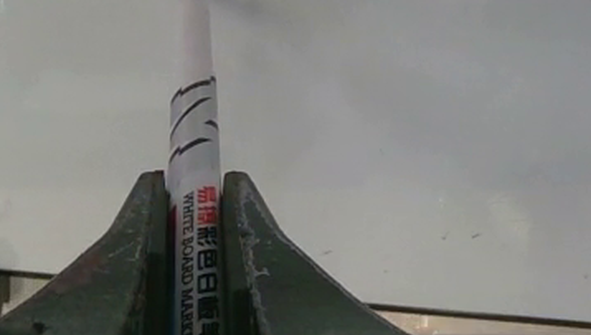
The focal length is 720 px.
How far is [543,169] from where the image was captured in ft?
0.77

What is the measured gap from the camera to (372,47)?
0.620ft

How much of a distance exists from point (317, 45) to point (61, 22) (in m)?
0.07

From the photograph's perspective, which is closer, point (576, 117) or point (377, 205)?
point (576, 117)

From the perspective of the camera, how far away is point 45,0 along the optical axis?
0.587 ft

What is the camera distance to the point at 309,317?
3.06 inches

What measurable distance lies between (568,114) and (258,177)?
3.96 inches

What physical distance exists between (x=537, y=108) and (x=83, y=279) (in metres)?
0.16

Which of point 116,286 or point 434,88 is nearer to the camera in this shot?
point 116,286

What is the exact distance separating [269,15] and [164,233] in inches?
3.52

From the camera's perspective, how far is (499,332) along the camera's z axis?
0.36m

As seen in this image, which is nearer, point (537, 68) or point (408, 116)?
point (537, 68)

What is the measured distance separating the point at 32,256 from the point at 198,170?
22.0cm

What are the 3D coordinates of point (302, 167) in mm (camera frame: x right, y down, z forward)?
(2, 0, 243)

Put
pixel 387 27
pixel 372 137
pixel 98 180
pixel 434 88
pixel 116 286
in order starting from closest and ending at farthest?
pixel 116 286
pixel 387 27
pixel 434 88
pixel 372 137
pixel 98 180

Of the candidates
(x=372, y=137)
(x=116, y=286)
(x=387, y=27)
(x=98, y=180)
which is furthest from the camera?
(x=98, y=180)

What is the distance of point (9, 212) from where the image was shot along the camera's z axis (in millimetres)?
284

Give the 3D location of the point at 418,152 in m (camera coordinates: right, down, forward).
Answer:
(0.038, -0.005, 0.231)

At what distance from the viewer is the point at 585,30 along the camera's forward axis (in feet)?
0.59

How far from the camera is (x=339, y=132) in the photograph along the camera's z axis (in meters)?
0.22

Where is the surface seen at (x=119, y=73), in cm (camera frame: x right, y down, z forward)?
(-5.2, -2.8, 20.4)

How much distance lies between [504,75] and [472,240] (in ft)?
0.33

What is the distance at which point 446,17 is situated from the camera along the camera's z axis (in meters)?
0.18
